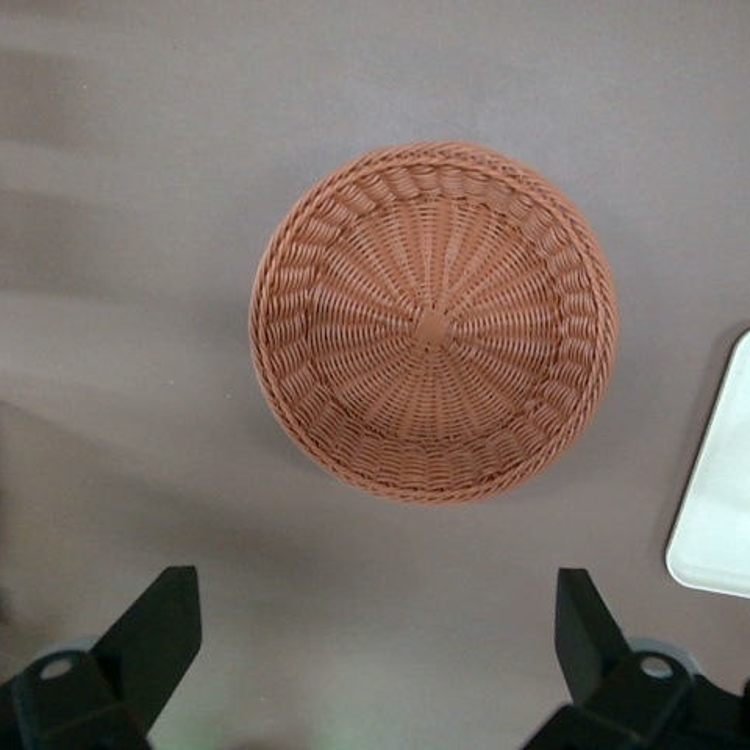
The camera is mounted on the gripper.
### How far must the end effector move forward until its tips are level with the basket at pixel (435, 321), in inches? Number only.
15

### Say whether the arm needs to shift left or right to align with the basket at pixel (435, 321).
right

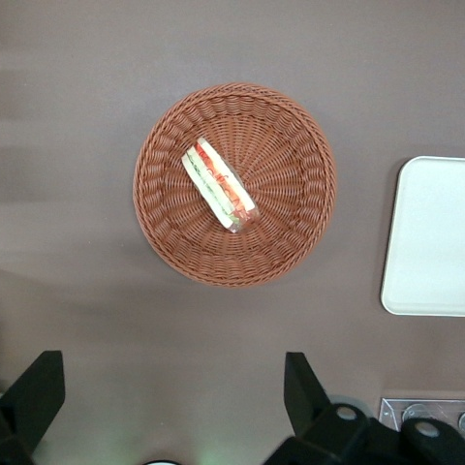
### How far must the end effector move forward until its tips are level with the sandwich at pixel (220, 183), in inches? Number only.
14

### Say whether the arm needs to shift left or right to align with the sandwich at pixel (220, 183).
right

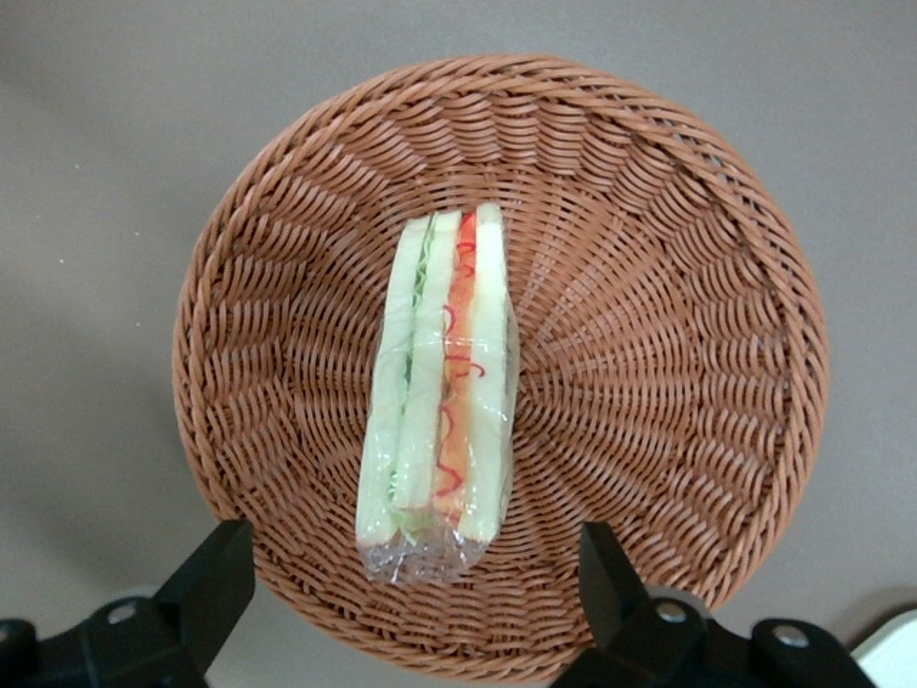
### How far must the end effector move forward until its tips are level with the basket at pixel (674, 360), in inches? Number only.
5

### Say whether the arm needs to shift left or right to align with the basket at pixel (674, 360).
right

